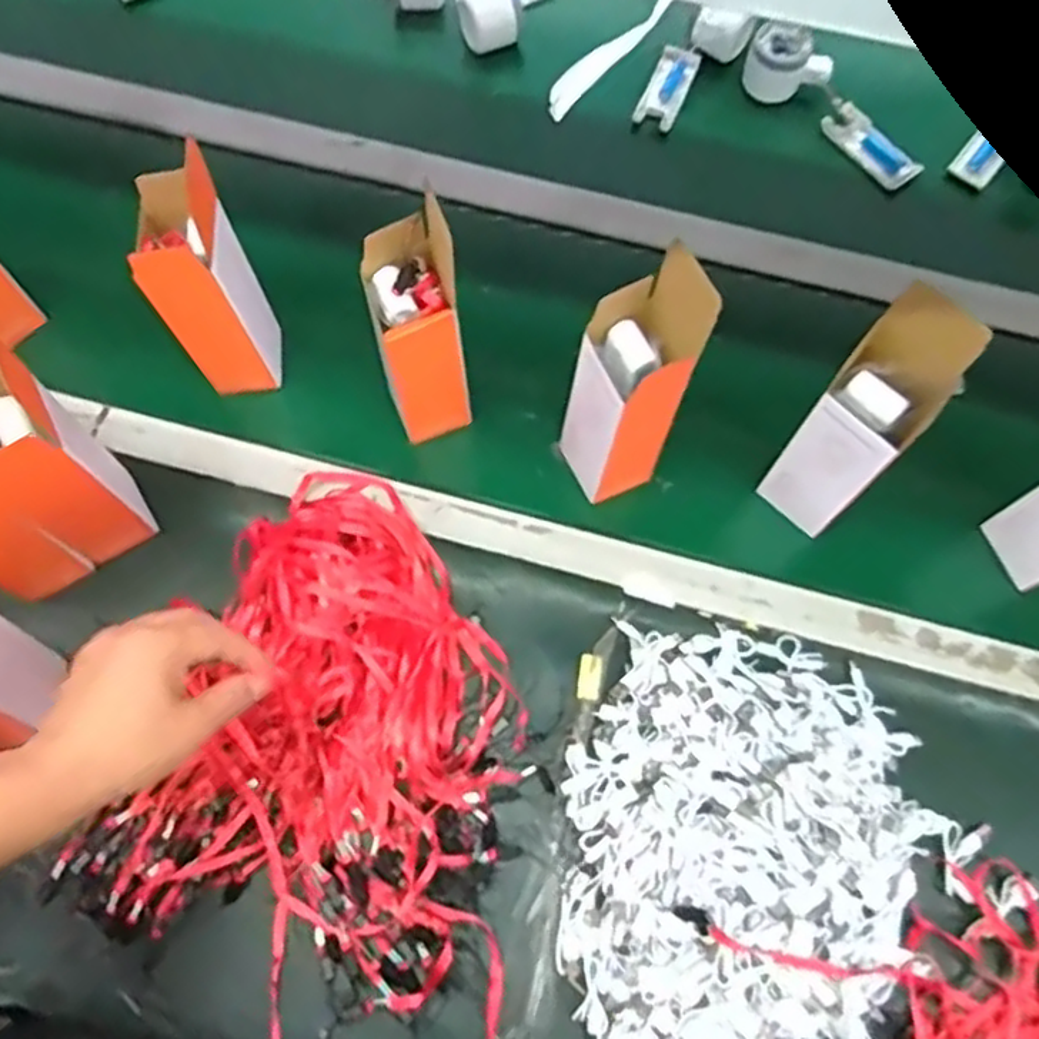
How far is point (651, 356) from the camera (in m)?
0.614
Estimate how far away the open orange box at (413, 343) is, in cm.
68.9
